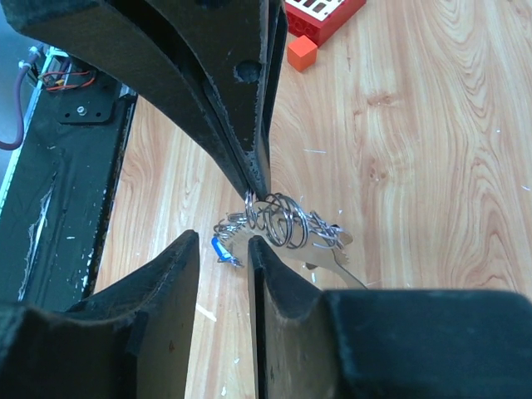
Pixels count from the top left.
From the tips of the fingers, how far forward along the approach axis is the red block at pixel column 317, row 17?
about 34 cm
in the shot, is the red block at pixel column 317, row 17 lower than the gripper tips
no
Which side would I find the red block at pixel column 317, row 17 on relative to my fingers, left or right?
right
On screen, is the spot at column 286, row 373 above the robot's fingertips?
no
